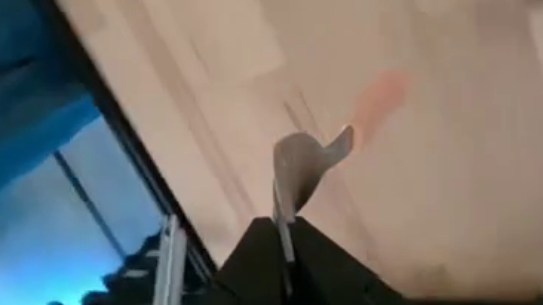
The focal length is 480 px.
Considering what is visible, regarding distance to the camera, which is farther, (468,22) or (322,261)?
(468,22)

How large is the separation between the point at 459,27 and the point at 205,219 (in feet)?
0.941

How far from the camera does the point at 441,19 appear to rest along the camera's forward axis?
0.270 metres

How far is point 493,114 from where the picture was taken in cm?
28.3

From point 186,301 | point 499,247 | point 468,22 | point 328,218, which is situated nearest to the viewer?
point 468,22

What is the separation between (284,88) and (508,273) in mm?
197

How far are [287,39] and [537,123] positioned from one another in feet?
0.511

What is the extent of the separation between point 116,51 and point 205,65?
3.67 inches

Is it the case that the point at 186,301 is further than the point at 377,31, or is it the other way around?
the point at 186,301

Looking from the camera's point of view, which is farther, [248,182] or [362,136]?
[248,182]

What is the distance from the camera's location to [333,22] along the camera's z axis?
11.81 inches

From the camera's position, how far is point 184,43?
1.193 ft

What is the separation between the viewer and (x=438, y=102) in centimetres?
29.5

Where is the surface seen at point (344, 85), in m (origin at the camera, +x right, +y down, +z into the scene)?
(0.047, -0.044, 0.317)

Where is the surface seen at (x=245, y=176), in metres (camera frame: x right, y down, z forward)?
(-0.023, 0.021, 0.404)

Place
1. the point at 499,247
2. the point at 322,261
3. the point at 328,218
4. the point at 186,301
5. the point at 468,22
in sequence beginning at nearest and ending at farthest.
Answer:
the point at 322,261
the point at 468,22
the point at 499,247
the point at 328,218
the point at 186,301

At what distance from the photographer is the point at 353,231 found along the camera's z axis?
1.240 feet

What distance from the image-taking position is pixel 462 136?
298 mm

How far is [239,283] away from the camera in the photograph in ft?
0.231

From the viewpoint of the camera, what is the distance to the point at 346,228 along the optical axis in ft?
1.245

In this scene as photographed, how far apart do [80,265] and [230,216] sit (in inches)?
68.40

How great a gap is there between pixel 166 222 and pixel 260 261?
420mm

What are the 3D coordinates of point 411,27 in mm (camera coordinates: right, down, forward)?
(79, -71, 279)
